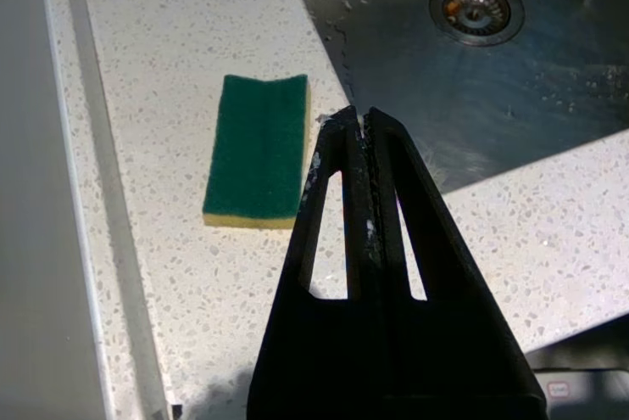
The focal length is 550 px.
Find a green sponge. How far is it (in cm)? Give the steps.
Pixel: (259, 147)
Edge pixels: (247, 227), (268, 81)
Size in the image = √((268 - 247)² + (227 - 81)²) = 148 px
True size ≈ 9.1 cm
Depth = focal length · true size / size in the image = 550 · 9.1 / 148 = 33.8 cm
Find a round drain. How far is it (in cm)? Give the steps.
Pixel: (478, 13)
Edge pixels: (430, 9), (523, 9)
Size in the image = 523 - 430 = 93 px
True size ≈ 11.8 cm
Depth = focal length · true size / size in the image = 550 · 11.8 / 93 = 69.8 cm
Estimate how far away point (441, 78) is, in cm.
65.8
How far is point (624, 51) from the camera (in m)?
0.655
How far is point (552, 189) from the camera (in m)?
0.335
